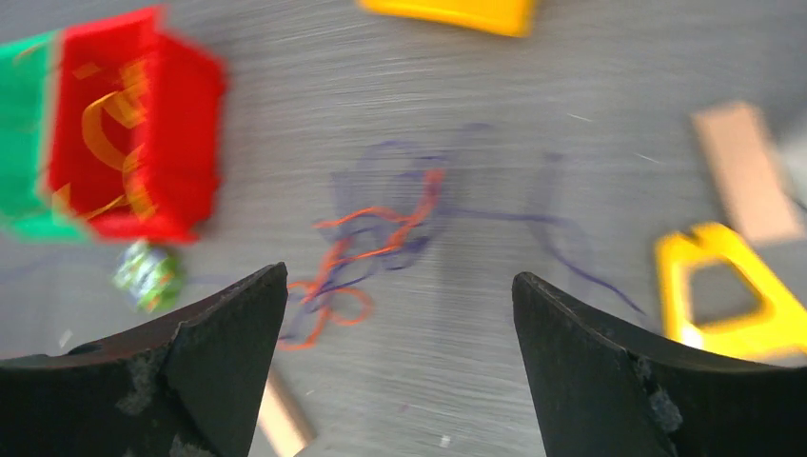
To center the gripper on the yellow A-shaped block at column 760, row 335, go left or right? right
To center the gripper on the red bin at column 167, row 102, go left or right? left
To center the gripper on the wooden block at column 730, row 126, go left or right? right
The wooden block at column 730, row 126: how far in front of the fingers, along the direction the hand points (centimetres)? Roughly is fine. 10 centimetres
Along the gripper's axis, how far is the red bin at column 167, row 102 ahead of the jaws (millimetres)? 200 millimetres
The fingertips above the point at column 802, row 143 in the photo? no
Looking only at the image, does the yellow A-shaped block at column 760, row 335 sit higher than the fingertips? no
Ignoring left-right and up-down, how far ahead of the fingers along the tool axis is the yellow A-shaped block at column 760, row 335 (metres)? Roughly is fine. 0.01 metres
